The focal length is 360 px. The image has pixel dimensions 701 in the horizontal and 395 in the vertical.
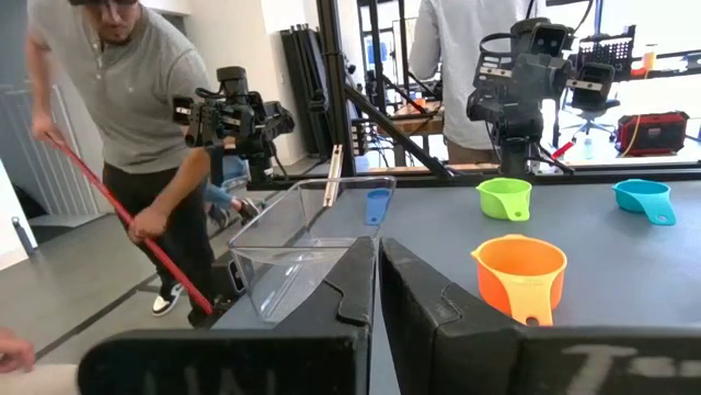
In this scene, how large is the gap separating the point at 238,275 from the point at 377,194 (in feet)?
0.969

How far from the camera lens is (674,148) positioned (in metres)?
2.588

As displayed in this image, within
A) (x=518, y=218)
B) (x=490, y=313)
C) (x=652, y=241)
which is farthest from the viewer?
(x=518, y=218)

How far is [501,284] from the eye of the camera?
32.3cm

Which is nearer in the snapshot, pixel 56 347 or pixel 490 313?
pixel 490 313

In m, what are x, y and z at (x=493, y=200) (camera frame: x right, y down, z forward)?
(0.237, 0.002, 0.590)

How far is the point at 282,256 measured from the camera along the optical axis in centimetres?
36.2

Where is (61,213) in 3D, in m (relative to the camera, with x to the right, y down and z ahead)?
(-2.808, 0.142, 3.448)

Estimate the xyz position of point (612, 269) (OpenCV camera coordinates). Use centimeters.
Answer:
(31.0, 8.3, 41.8)

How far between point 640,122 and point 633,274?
2928mm

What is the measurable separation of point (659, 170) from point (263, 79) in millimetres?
3379

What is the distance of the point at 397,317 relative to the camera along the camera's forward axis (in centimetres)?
8.2

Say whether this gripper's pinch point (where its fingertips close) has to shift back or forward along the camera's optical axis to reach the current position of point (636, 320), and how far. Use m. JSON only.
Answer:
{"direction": "forward", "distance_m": 0.226}

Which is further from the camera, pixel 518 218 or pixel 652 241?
pixel 518 218

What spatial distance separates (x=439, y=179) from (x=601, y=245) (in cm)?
37.5

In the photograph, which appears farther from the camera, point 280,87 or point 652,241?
point 280,87

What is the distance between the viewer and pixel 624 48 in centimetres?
49.4

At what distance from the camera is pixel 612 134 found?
8.848 ft

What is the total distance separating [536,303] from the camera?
0.972 ft

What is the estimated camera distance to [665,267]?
40.7cm

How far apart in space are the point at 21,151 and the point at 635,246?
4.262 m

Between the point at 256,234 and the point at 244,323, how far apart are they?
106 millimetres

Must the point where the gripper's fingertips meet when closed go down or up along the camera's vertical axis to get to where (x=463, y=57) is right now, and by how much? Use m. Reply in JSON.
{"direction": "up", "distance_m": 0.377}

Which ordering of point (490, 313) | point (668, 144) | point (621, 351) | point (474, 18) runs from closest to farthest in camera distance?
point (621, 351)
point (490, 313)
point (474, 18)
point (668, 144)

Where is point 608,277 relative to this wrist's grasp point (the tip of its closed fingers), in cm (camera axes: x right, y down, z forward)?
(28.6, 7.1, 29.7)

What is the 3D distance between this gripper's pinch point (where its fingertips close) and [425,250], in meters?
0.439

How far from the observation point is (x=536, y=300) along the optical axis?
0.297 m
